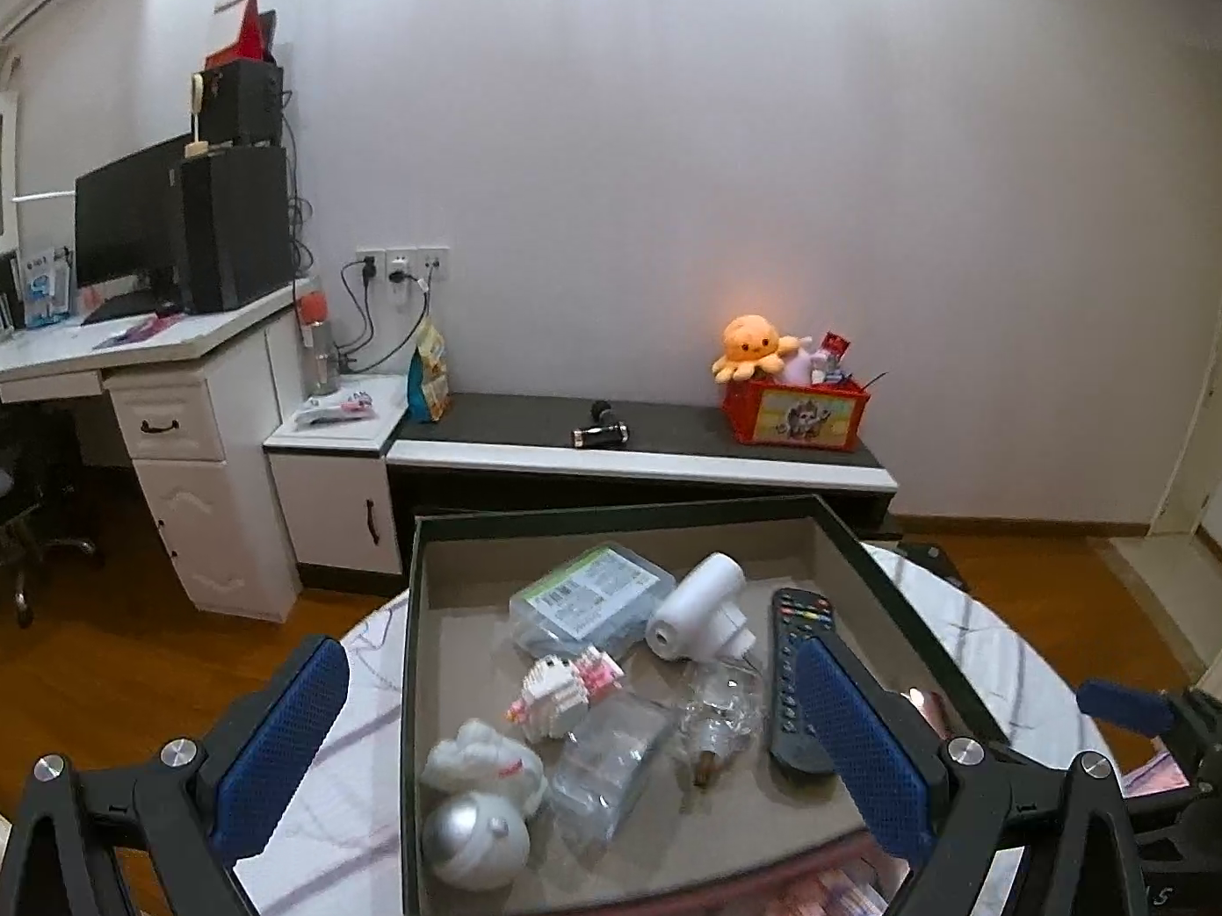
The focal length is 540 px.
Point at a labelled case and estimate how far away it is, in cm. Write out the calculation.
Pixel: (589, 597)
Opposite edges: (518, 648), (663, 570)
Span in pixels = √((663 − 518)² + (648 − 570)²) = 165 px
Physical span ≈ 9.8 cm
Distance from the camera = focal length × physical span / span in pixels = 540 × 9.8 / 165 = 32.1 cm
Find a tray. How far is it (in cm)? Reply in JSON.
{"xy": [625, 518], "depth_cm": 34.5}
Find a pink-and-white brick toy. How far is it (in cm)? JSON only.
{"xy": [567, 685], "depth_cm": 23.7}
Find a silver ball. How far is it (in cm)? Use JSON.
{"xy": [475, 839], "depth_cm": 16.6}
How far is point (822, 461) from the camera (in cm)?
117.7
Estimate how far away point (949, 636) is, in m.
0.309
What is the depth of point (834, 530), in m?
0.343
